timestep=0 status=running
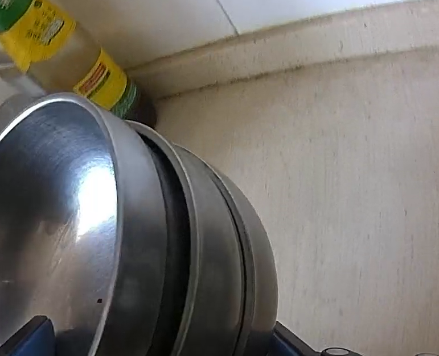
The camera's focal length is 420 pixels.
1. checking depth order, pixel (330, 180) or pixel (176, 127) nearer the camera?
pixel (330, 180)
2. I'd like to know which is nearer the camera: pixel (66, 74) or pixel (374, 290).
pixel (374, 290)
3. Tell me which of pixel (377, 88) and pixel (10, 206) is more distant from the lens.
pixel (377, 88)
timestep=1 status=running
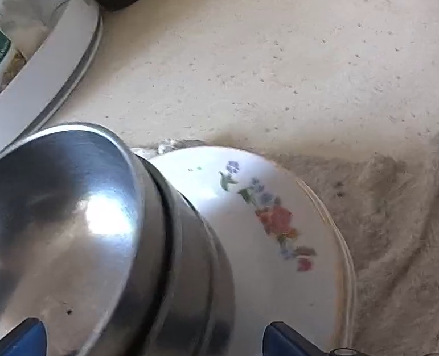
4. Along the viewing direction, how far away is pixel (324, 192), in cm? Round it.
23
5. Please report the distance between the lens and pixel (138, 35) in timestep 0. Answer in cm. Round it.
41
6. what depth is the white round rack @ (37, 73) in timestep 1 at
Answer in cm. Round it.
36
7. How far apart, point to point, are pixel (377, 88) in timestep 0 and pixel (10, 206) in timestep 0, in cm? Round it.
30
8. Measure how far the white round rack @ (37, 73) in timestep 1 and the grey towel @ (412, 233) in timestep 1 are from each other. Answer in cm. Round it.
34
